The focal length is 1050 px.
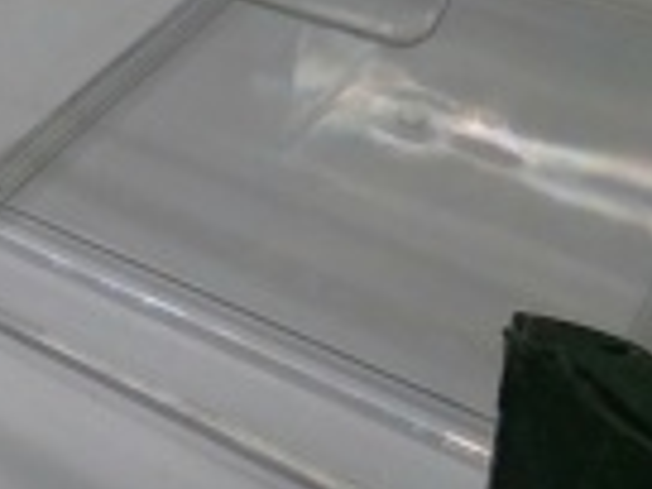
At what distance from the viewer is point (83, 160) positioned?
0.242 metres

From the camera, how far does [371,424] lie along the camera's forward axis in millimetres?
198

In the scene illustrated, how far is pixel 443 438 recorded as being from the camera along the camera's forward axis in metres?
0.197

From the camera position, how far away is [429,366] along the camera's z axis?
210 mm

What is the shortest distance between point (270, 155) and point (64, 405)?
0.277ft

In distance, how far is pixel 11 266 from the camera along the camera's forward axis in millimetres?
218

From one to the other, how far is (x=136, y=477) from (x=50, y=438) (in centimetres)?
1.8

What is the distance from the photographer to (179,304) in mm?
215

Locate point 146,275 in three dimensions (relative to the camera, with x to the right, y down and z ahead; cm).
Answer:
(-3.9, 0.7, 22.0)

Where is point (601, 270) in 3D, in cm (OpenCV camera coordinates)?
(5.7, 0.6, 23.5)

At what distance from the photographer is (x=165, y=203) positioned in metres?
0.236

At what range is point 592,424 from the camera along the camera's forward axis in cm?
9.0

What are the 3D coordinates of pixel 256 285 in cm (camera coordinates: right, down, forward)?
(-1.5, 0.9, 22.1)

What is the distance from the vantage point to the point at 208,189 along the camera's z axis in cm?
24.1
